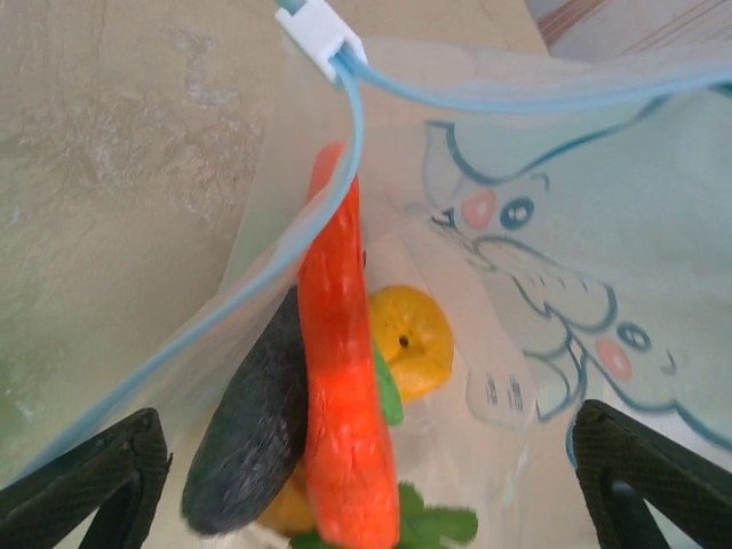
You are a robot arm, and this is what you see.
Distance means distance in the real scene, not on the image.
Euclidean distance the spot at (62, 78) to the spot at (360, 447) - 26 cm
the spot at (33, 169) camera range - 24 cm
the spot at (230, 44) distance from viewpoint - 30 cm
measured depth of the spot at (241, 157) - 29 cm
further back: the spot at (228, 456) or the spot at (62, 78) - the spot at (62, 78)
